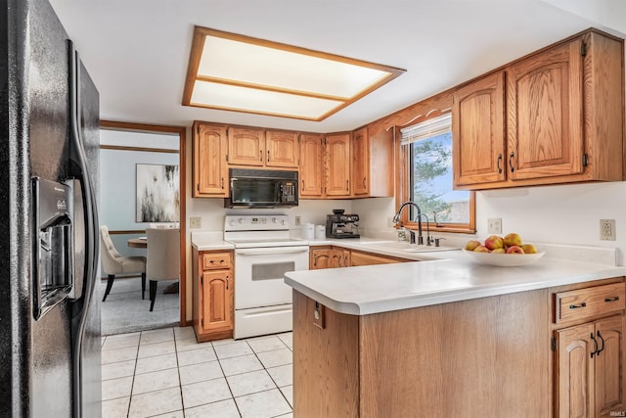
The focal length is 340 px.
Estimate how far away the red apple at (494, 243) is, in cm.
182.0
